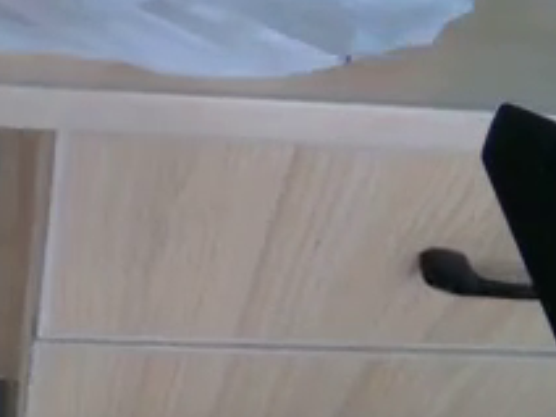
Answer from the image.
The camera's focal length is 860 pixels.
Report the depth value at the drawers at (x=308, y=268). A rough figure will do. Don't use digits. Three hundred eighty-seven millimetres.
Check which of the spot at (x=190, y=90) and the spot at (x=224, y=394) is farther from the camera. The spot at (x=224, y=394).
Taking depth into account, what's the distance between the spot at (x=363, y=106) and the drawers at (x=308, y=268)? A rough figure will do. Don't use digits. Ninety-five millimetres.
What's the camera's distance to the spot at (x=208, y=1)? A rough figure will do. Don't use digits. Two hundred fifty-six millimetres.
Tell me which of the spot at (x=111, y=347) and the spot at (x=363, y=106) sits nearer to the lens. The spot at (x=363, y=106).
